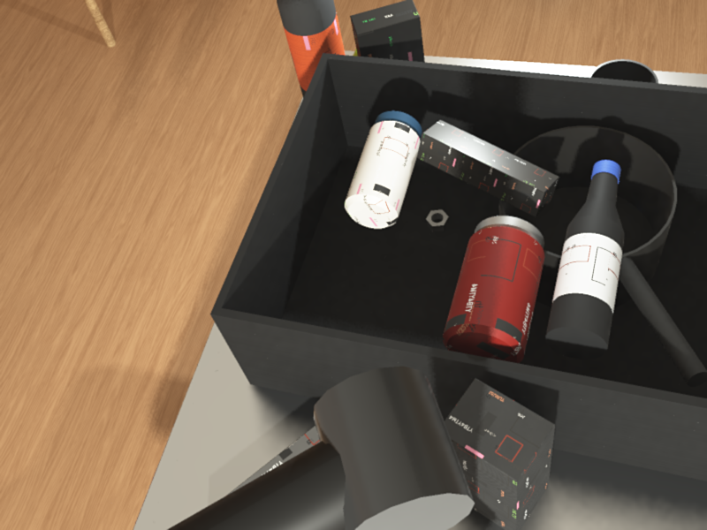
Depth of the box seen at (488,168) from the viewer?
=> 961 millimetres
Depth of the spot at (627,298) from the viewer?
=> 1008 millimetres
Depth of the bottle seen at (589,271) from the viewer?
=> 845 millimetres
Depth of the nut seen at (437,225) from the viewer?
=> 1106 millimetres
Depth of the spot at (371,261) from the viewer?
=> 1107 millimetres
Depth of the spot at (326,514) from the viewer?
=> 387 millimetres
